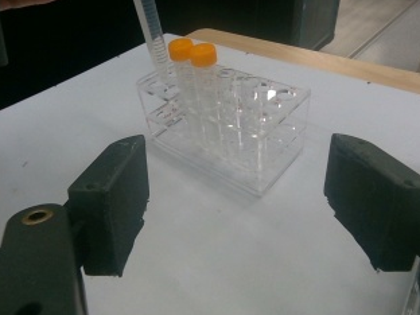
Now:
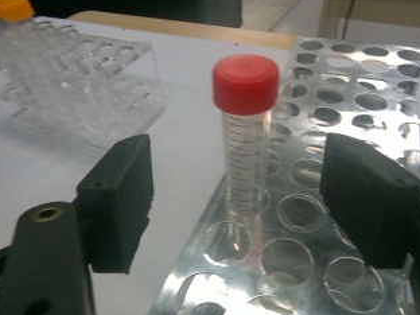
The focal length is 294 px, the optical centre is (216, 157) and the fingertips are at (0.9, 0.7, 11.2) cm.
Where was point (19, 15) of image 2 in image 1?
[207, 62]
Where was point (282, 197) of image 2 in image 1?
out of view
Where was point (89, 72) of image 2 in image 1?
[257, 117]
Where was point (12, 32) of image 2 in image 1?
[193, 74]
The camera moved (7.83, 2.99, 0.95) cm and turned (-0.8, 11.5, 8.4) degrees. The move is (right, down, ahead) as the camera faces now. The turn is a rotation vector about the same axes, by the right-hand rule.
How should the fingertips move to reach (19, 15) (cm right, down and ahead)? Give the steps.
In image 1: (207, 62)
Lens distortion: small
With the camera's turn undone = (207, 62) rotated by (0.8, -11.5, -8.4) degrees = (132, 61)
Parallax in x = 132 - 19 = 113 px
Pixels from centre = 132 - 216 = -84 px
Depth = (focal length * move right - pixels from centre * move ahead) / parallax = (294 * 7.83 - (-84) * 0.95) / 113 = (2302.02 - (-79.8)) / 113 = 2381.82 / 113 = 21.1 cm
Right of the camera: about -14.3 cm
Down from the camera: about -10.3 cm
From the fingertips = (right, down, depth) - fingertips = (-14.3, -10.3, 21.1) - (0.9, 0.7, 11.2) = (-15.2, -11.0, 9.9) cm
Between the fingers? no
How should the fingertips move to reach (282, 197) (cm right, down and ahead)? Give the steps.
In image 1: out of view, so can't triangulate
Depth: about 13.0 cm
Right of the camera = (x - centre x) * depth / focal length = (282 - 216) * 13.0 / 294 = 2.9 cm
Down from the camera = (y - centre y) * depth / focal length = (197 - 157) * 13.0 / 294 = 1.8 cm
From the fingertips = (right, down, depth) - fingertips = (2.9, 1.8, 13.0) - (0.9, 0.7, 11.2) = (2.0, 1.1, 1.8) cm
Between the fingers? maybe
